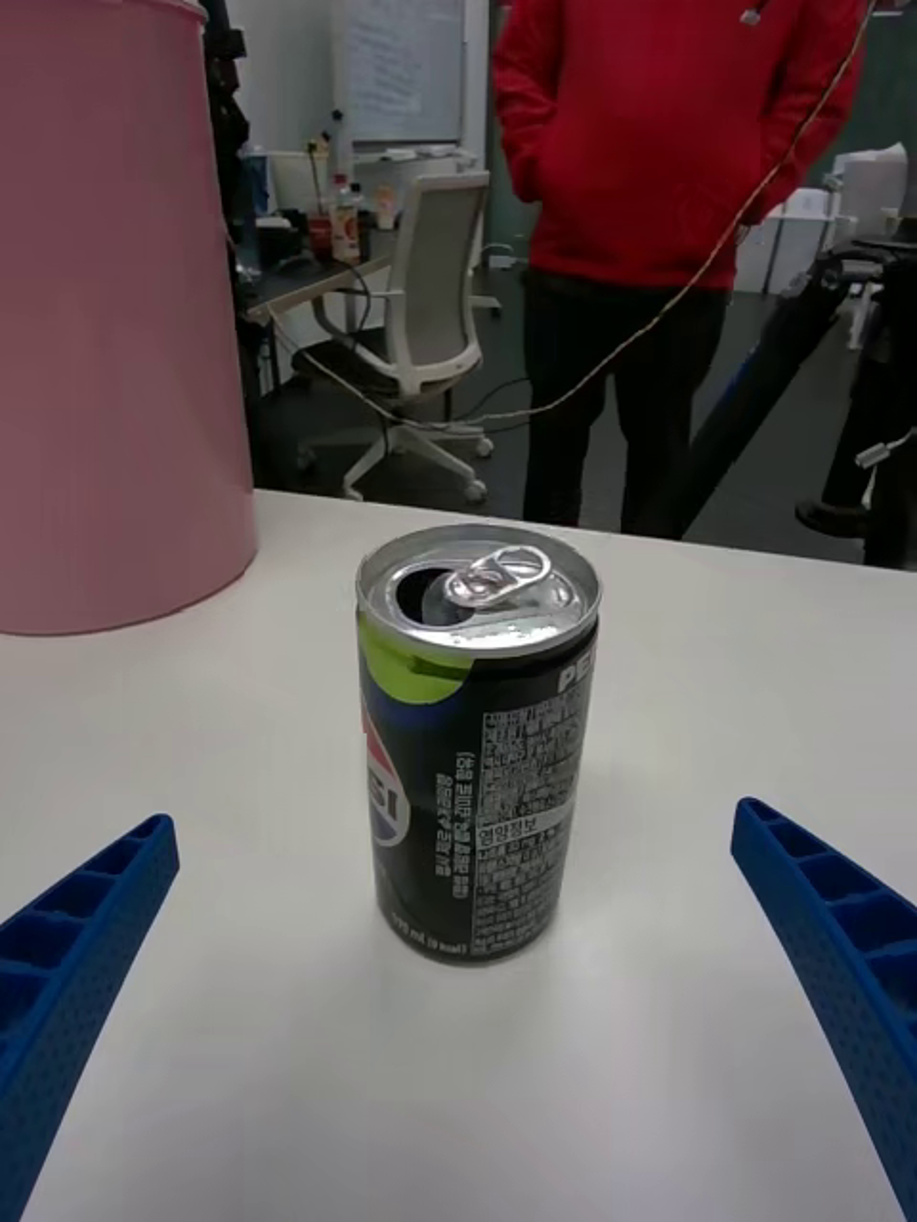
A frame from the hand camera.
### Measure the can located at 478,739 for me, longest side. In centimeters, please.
11.4

